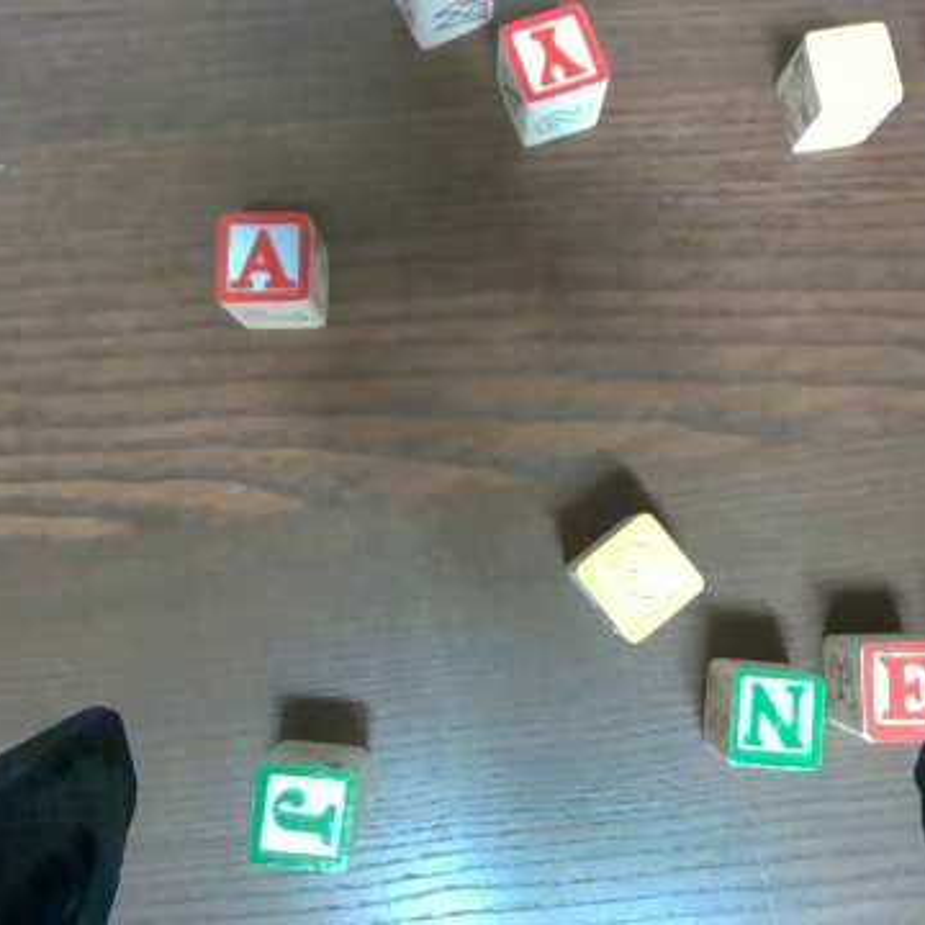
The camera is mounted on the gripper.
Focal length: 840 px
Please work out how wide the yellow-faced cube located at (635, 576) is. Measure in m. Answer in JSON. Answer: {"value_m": 0.031}
